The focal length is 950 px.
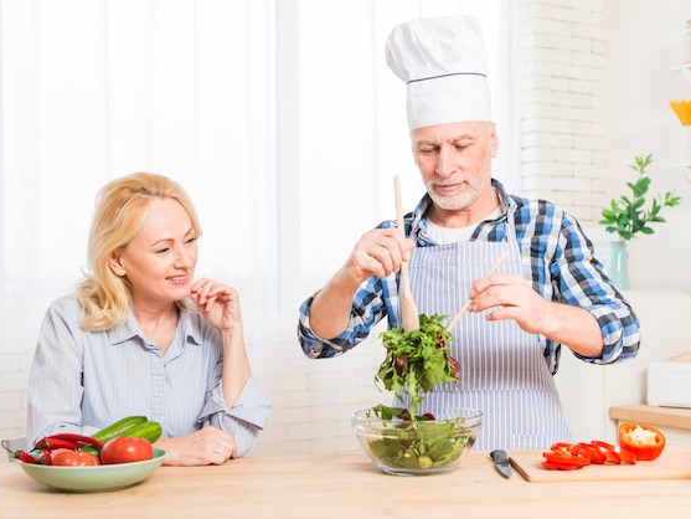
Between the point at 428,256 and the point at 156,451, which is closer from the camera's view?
the point at 156,451

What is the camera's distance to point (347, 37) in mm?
4711

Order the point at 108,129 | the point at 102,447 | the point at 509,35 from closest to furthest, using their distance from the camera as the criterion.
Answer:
the point at 102,447 < the point at 108,129 < the point at 509,35

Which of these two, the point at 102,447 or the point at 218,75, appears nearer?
the point at 102,447

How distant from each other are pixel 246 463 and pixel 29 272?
2.05 meters

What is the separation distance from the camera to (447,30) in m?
2.78

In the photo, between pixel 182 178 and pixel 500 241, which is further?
pixel 182 178

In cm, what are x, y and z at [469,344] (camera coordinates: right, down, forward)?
(36, 25, 276)

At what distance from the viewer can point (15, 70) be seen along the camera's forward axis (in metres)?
4.00

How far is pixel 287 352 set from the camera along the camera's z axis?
4522mm

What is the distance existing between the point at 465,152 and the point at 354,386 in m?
2.21

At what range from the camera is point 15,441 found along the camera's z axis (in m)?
2.78

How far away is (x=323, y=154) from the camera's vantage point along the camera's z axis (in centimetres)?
466

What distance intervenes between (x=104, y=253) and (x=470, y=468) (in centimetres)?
129

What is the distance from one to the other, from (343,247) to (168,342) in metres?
1.95

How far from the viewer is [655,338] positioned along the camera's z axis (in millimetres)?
4367

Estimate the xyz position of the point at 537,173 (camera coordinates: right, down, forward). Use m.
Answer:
(1.05, -0.47, 5.15)

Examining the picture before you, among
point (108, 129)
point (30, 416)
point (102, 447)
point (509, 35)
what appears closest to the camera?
point (102, 447)

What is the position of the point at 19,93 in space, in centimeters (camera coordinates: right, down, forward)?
(-137, -70, 400)

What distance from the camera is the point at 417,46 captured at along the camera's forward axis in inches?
111

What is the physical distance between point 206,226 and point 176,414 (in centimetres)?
172

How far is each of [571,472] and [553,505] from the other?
26 centimetres

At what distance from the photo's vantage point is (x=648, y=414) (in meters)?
4.11
